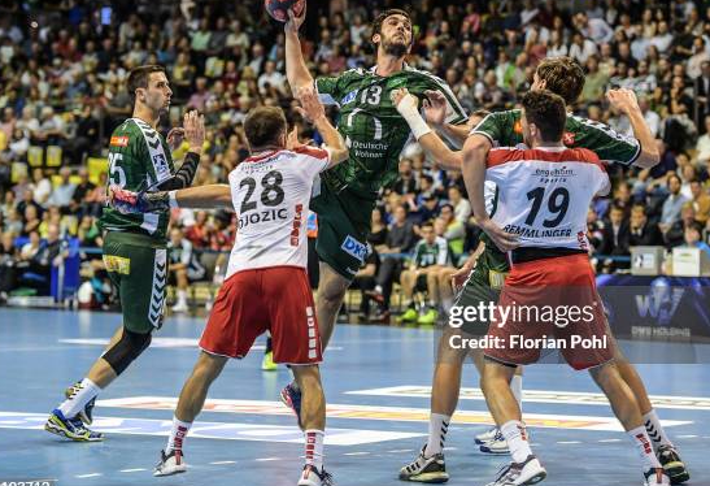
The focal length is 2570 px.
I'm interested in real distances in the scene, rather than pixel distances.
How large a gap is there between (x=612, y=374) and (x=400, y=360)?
48.8 ft

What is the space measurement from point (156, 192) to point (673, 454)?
3361 mm

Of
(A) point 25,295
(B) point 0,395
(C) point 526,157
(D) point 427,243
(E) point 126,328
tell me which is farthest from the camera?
(A) point 25,295

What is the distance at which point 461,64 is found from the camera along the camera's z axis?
48.8 meters

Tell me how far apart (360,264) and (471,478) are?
3.72 m

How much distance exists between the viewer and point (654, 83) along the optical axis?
142 ft

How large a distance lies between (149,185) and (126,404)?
3353mm

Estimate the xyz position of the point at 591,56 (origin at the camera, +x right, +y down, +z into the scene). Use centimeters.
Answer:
(408, -322, 4445)

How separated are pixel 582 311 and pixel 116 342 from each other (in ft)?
15.7

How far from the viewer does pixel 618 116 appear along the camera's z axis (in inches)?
1691

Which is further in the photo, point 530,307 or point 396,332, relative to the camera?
point 396,332

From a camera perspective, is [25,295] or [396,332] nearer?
[396,332]

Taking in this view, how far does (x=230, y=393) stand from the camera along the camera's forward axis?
2210 cm

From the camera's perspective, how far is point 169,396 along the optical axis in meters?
21.5

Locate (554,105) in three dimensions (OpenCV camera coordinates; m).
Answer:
(1.03, -0.70, 13.21)

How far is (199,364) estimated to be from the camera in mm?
13833

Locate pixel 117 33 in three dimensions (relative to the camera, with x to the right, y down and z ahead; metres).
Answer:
(-6.03, -5.32, 65.33)

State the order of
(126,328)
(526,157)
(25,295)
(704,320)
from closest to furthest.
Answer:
(526,157)
(126,328)
(704,320)
(25,295)

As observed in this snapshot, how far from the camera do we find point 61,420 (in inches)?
649

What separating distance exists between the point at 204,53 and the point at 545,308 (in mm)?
47170

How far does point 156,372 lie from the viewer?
25.5m

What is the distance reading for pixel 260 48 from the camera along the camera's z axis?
5704cm
